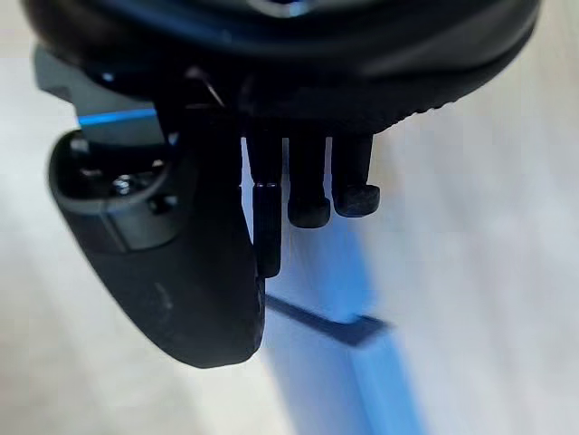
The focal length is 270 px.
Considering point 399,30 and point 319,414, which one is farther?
point 319,414

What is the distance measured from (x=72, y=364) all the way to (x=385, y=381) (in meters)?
0.315

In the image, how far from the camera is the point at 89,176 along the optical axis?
0.052 m

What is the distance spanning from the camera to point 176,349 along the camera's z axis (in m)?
0.080

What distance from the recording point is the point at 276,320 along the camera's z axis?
0.219 metres

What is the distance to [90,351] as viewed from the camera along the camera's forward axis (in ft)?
0.956

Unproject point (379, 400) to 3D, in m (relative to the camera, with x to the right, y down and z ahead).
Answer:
(0.051, 0.108, 0.165)

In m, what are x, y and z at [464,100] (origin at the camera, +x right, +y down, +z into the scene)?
(0.069, -0.049, 0.112)

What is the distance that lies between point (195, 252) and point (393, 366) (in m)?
0.158

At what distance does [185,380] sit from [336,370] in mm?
246

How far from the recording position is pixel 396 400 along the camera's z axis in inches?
6.66

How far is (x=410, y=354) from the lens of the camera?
0.163 metres

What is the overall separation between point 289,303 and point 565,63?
192mm

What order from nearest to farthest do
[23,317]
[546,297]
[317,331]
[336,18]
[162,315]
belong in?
[336,18]
[162,315]
[546,297]
[317,331]
[23,317]

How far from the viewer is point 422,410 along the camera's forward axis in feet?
0.558

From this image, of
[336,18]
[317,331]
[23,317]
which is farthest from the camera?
[23,317]

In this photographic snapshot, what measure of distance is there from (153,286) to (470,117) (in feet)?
0.425

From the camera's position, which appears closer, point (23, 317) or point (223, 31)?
point (223, 31)

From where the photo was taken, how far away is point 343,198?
0.394 ft

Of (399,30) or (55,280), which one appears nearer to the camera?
(399,30)

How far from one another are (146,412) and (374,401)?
0.289m

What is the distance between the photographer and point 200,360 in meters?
0.085

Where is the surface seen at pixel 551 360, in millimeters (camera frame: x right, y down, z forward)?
(119, 64, 124)
